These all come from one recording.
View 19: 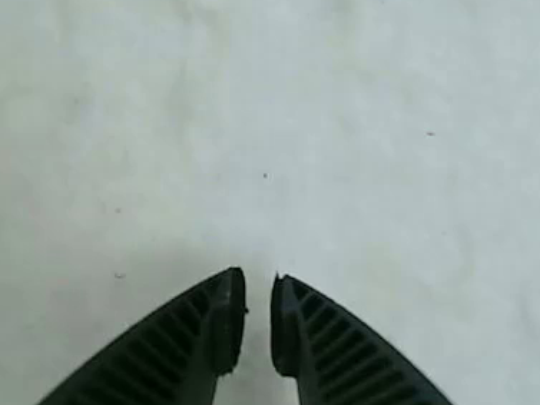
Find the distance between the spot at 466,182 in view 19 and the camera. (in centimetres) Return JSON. {"value_cm": 16.2}
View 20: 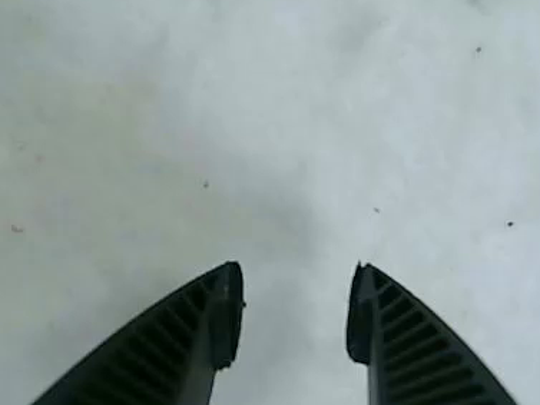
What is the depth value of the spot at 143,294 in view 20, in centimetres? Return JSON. {"value_cm": 18.1}
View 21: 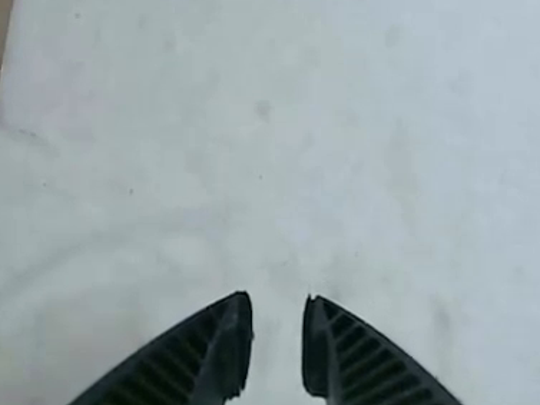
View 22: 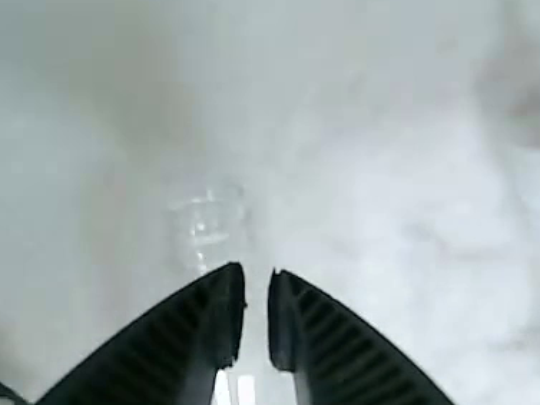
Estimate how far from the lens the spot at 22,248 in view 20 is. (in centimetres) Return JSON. {"value_cm": 17.6}
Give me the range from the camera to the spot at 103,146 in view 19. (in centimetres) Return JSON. {"value_cm": 16.6}
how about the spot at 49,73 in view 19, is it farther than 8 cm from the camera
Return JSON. {"value": true}
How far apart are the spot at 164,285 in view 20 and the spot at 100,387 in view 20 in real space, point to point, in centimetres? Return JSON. {"value_cm": 8.5}
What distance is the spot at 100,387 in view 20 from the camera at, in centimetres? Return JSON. {"value_cm": 9.6}
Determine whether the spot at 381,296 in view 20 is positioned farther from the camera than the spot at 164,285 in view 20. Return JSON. {"value": false}
